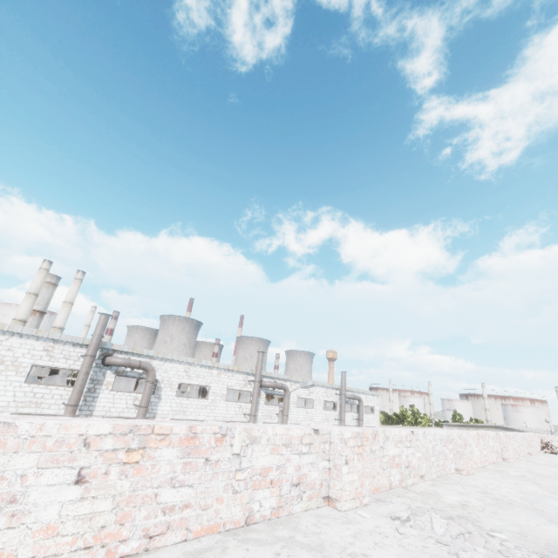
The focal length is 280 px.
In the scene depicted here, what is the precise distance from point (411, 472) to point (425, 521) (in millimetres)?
2080

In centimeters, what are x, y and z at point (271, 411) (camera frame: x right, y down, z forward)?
(-72, 1280, 2703)

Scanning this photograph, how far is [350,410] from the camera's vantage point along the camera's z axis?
4306 centimetres

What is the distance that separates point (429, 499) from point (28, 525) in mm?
4631

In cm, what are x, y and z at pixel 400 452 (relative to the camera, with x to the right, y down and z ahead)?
(201, 288, 462)

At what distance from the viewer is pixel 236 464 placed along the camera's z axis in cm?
258

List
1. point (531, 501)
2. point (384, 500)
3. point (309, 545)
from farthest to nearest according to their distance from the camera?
point (531, 501)
point (384, 500)
point (309, 545)

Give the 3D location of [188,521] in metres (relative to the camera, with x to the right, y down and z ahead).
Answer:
(-0.71, 1.92, 2.20)

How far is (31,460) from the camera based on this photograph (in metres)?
1.68

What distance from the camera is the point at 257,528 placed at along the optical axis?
2506 millimetres

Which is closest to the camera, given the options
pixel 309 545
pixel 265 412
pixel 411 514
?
pixel 309 545

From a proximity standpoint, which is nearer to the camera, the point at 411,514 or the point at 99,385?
the point at 411,514

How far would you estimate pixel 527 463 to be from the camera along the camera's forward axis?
8984 mm

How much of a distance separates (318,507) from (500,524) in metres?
2.21

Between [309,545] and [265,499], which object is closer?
[309,545]

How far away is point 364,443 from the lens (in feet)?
12.0

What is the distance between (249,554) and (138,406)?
1986 centimetres

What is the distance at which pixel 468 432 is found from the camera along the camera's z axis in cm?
710

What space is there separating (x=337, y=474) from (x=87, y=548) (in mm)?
2511

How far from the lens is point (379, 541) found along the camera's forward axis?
2531 mm

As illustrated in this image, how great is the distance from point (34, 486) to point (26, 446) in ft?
0.79

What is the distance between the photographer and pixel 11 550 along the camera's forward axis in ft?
5.10

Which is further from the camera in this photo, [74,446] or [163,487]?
[163,487]
